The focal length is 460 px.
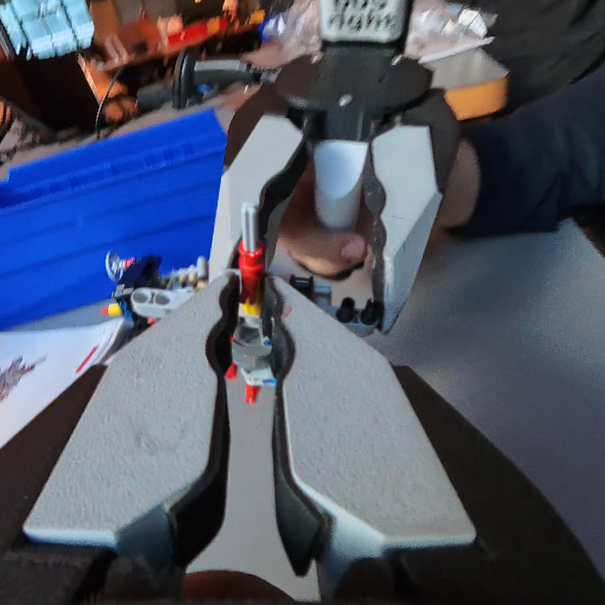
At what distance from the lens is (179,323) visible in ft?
0.344

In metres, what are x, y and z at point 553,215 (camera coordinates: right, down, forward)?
(0.174, -0.060, 0.352)

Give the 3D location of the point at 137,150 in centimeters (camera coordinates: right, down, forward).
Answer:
(-19.7, -17.5, 52.2)

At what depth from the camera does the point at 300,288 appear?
158 mm

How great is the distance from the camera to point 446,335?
0.910ft

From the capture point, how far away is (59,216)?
34.4 centimetres

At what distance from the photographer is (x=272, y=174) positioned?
0.642 feet

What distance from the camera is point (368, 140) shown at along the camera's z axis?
0.746 feet

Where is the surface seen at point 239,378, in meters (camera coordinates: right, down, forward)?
(-0.040, 0.046, 0.273)

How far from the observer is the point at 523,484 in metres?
0.074

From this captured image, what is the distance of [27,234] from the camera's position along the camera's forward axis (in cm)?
34.3

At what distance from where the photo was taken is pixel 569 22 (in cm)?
89.5
